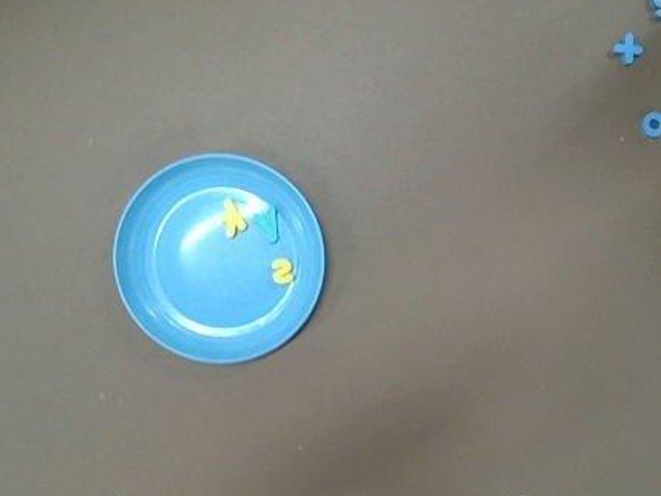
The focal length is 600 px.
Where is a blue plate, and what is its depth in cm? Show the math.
Location: (216, 249)
Endpoints: (115, 258), (323, 258)
Size in the image = 323 - 115 = 208 px
Real size ≈ 19.7 cm
Depth = focal length · real size / size in the image = 600 · 19.7 / 208 = 56.8 cm
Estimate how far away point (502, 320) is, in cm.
61.8
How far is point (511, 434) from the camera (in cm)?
62.7
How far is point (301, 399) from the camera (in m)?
0.60
